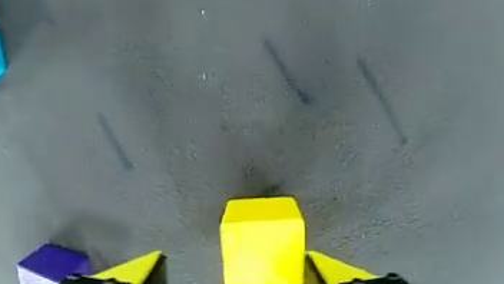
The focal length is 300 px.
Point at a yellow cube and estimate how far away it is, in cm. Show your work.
Pixel: (262, 230)
Opposite edges: (221, 244), (304, 244)
Span in pixels = 304 - 221 = 83 px
Physical span ≈ 3.0 cm
Depth = focal length · physical span / span in pixels = 300 · 3.0 / 83 = 10.8 cm
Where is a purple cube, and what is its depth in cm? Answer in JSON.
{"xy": [50, 264], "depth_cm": 12.2}
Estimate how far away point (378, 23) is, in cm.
12.1
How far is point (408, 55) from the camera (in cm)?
12.2
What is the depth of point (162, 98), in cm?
13.0
